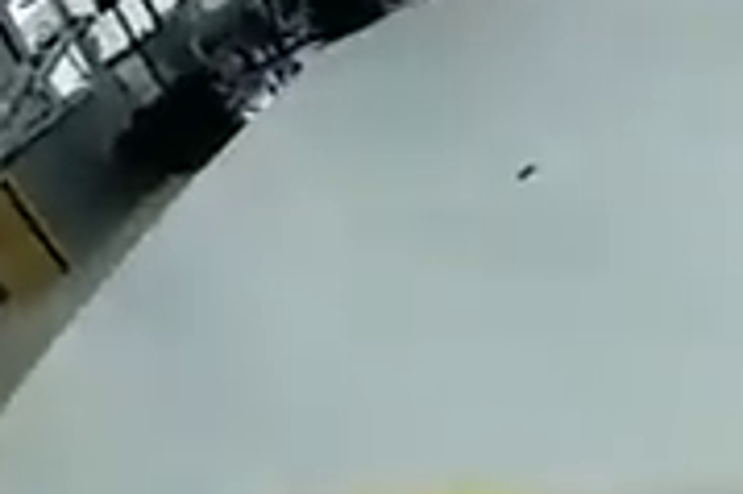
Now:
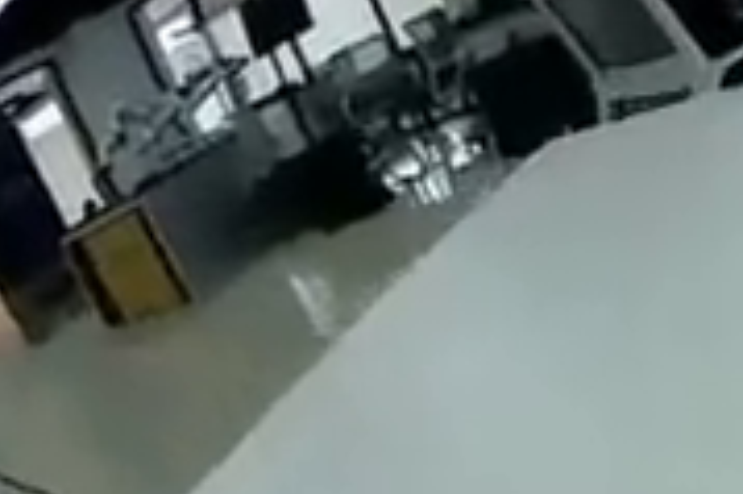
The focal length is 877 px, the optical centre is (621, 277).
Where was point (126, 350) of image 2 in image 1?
[11, 326]
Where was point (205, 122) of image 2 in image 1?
[62, 86]
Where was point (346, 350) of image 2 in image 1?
[138, 260]
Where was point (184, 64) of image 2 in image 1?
[36, 32]
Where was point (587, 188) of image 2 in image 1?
[369, 79]
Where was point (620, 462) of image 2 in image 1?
[307, 301]
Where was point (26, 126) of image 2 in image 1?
out of view
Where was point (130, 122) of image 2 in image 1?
out of view
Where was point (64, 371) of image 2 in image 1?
out of view
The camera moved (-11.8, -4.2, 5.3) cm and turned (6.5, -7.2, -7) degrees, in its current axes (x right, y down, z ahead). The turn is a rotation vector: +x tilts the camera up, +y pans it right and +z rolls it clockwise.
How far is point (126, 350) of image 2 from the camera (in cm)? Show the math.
In image 1: (11, 326)
Lens distortion: too large to triangulate
Estimated depth ~ 419.0 cm
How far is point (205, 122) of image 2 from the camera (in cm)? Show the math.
In image 1: (62, 86)
Lens distortion: too large to triangulate
Estimated depth ~ 525.0 cm
